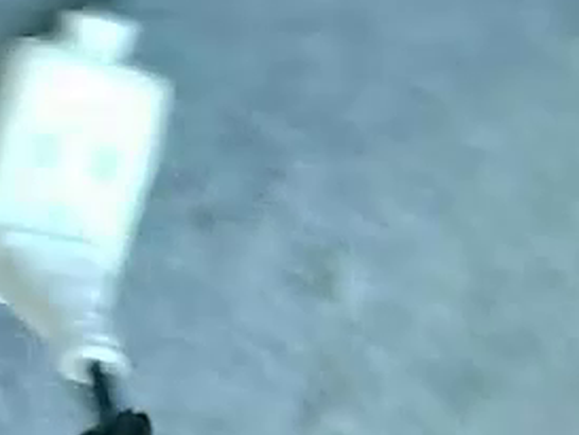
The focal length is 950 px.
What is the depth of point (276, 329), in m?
0.222
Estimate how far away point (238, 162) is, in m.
0.209
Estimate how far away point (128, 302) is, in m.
0.213
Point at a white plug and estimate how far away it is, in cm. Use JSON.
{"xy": [60, 164], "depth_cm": 19.2}
